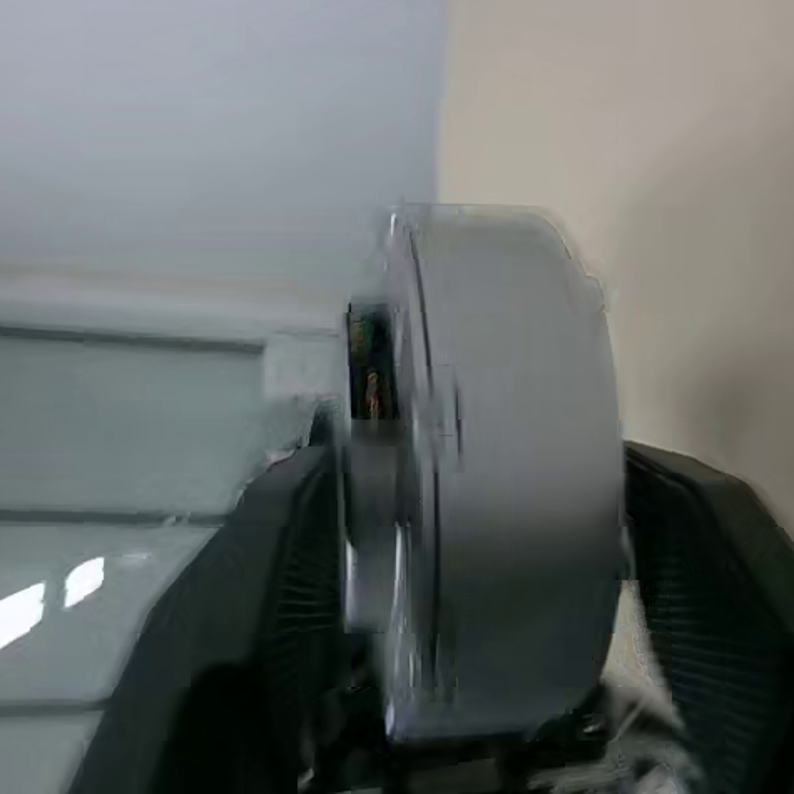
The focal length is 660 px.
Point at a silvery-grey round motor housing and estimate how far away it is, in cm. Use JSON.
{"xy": [488, 447], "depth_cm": 8.0}
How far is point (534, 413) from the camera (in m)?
0.082
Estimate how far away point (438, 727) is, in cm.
9.4
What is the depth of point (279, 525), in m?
0.071
